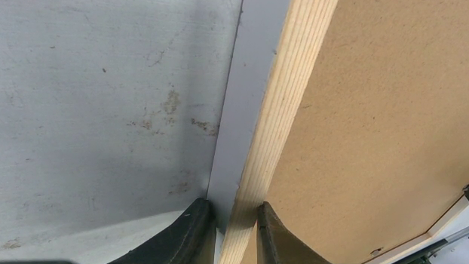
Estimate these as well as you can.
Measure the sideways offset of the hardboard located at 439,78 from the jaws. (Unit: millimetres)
Something like 101 mm to the right.
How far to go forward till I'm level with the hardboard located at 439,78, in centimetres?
The hardboard located at 439,78: 5.7 cm.
